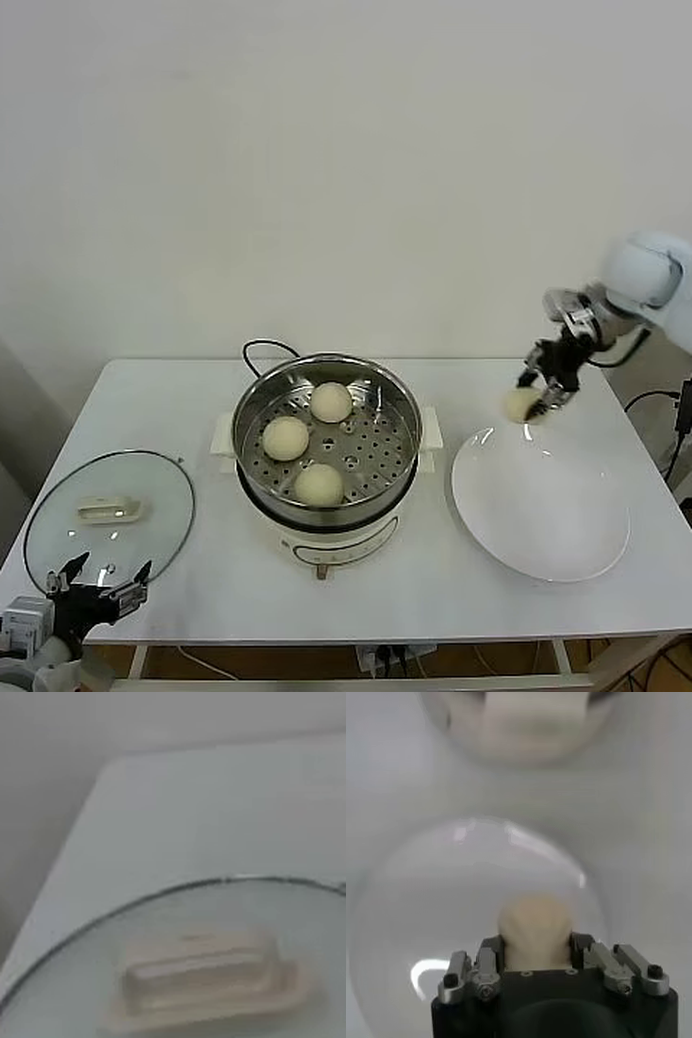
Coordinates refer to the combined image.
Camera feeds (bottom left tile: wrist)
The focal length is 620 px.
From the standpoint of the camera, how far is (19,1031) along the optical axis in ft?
1.299

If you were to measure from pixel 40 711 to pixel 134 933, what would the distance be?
1.116ft

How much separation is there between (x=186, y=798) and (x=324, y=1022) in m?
0.318

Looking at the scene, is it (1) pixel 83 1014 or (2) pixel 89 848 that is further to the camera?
(2) pixel 89 848

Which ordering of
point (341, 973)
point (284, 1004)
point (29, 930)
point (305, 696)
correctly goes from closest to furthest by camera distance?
point (284, 1004), point (341, 973), point (29, 930), point (305, 696)

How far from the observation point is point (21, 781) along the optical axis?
0.747m

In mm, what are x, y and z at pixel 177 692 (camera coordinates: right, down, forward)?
(9, -177, 671)

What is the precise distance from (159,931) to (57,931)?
8.1 cm

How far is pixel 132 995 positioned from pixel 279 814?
0.269 meters

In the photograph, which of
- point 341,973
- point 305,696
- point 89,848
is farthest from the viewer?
point 305,696

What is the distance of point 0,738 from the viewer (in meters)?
0.721

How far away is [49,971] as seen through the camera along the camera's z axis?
17.17 inches

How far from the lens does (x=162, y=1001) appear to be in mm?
343

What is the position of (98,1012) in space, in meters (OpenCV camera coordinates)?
(-0.044, 0.091, 0.393)

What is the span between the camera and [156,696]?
675mm

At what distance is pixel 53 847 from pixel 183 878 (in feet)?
1.078

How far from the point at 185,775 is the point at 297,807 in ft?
0.464

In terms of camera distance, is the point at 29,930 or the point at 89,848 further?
the point at 89,848

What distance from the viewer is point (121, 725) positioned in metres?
0.697

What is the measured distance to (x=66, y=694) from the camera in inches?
26.97

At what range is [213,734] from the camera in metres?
0.692

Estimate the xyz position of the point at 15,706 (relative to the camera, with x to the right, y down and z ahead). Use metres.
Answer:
(-0.154, -0.161, 0.698)

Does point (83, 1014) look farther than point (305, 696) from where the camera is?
No
